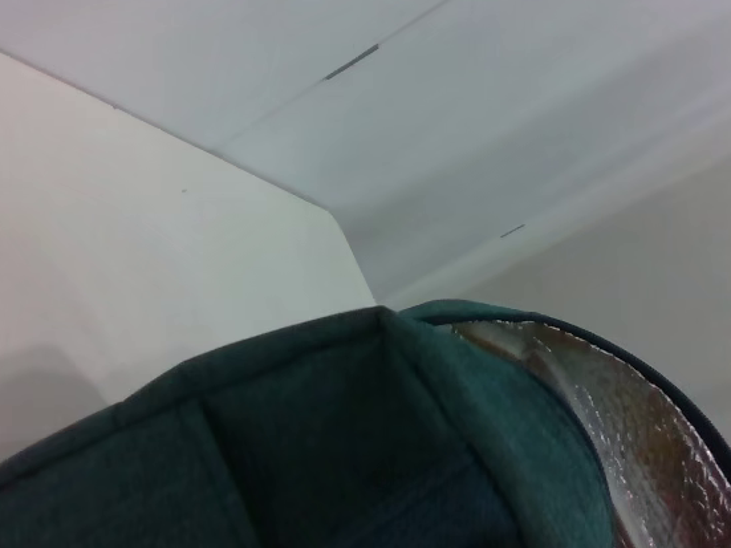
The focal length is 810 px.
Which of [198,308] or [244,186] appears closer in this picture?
[198,308]

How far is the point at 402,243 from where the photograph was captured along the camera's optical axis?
1069 mm

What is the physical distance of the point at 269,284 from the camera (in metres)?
0.578

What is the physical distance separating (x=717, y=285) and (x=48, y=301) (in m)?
1.426

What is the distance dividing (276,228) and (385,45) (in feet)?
0.569

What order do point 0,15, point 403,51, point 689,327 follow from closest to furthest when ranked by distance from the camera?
1. point 0,15
2. point 403,51
3. point 689,327

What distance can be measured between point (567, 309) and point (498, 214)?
523mm

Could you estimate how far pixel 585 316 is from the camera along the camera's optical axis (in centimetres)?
159.2

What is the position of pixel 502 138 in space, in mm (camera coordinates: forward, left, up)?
(851, -143, 142)

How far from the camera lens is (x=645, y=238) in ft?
5.130

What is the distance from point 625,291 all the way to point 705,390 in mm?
233

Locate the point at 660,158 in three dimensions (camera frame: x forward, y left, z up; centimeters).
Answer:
(127.1, -45.9, 18.0)

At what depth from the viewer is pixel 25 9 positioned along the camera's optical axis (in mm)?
383

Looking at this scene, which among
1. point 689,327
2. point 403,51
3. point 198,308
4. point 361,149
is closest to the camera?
point 198,308

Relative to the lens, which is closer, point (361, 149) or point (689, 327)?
point (361, 149)

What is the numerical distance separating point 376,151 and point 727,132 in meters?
0.810

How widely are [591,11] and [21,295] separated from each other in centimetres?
50.7

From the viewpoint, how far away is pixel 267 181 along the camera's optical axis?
687 millimetres

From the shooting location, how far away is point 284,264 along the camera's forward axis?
24.73 inches

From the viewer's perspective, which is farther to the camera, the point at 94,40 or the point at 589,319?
the point at 589,319

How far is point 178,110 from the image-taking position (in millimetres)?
523

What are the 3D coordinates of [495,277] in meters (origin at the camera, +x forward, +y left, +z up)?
(1.642, -0.264, -0.008)

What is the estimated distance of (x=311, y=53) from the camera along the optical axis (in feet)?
1.738
